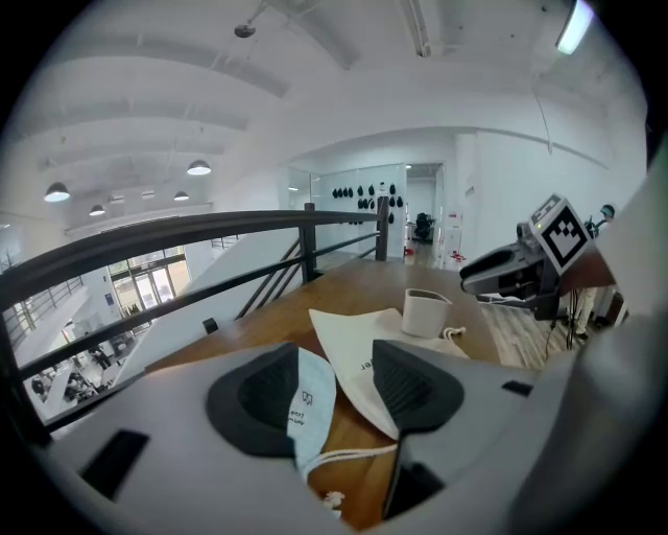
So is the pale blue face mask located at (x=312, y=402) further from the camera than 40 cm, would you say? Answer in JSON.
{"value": false}
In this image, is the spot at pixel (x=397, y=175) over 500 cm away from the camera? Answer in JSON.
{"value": false}
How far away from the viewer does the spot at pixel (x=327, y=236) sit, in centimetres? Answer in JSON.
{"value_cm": 488}
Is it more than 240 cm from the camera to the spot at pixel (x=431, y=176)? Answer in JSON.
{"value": true}
